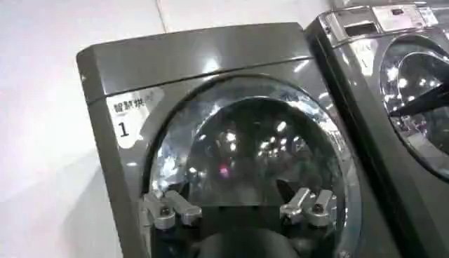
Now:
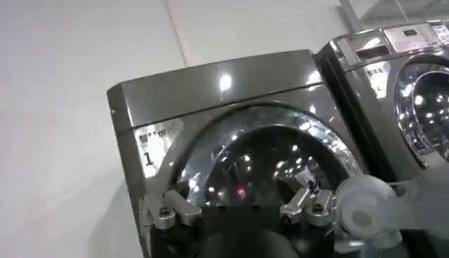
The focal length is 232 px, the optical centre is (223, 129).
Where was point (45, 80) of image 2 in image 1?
[9, 52]
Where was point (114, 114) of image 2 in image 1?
[85, 81]
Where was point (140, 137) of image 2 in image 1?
[114, 105]
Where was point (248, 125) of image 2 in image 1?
[232, 96]
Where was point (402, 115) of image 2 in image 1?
[387, 95]
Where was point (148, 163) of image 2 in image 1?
[123, 134]
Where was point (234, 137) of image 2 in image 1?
[217, 109]
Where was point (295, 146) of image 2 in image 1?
[282, 121]
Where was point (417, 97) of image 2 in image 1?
[401, 78]
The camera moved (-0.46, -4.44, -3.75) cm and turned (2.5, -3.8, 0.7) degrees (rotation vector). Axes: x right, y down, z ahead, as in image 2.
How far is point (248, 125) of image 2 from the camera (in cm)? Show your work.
Same point in image 1: (232, 96)
Lens distortion: small
Corrected for the turn = (232, 96) rotated by (-2.5, 3.8, -0.7) degrees = (247, 106)
Shift in y = 106 - 125 = -19 px
Pixels from centre = 106 - 129 = -23 px
Depth = (focal length * move down - pixels from centre * move ahead) / shift = (232 * (-4.44) - (-23) * (-3.75)) / (-19) = (-1030.08 - 86.25) / (-19) = -1116.33 / (-19) = 58.8 cm
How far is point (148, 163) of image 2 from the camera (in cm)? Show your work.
Same point in image 1: (123, 134)
Lens distortion: small
Corrected for the turn = (123, 134) rotated by (-2.5, 3.8, -0.7) degrees = (141, 145)
Shift in y = 145 - 163 = -18 px
Pixels from centre = 145 - 129 = 16 px
Depth = (focal length * move down - pixels from centre * move ahead) / shift = (232 * (-4.44) - 16 * (-3.75)) / (-18) = (-1030.08 - (-60)) / (-18) = -970.08 / (-18) = 53.9 cm
